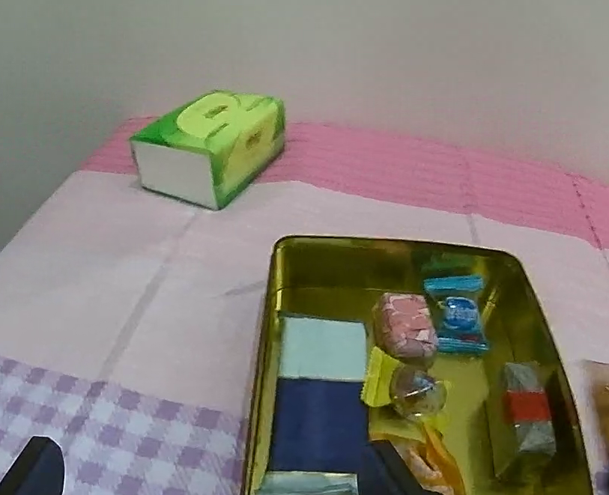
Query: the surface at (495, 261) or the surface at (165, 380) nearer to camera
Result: the surface at (165, 380)
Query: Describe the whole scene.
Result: A shiny gold tin holding several wrapped sweets and a pale and dark blue item sits on a cloth with pink, white and purple checked areas. A green and yellow box lies farther back on the left, near a plain pale wall. Dark gripper tips show at the bottom edge.
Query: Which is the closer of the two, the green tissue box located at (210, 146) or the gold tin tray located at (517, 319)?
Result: the gold tin tray
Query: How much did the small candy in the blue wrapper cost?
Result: The photo doesn't show a price for it, so I can't tell.
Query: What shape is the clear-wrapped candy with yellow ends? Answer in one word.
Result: Round
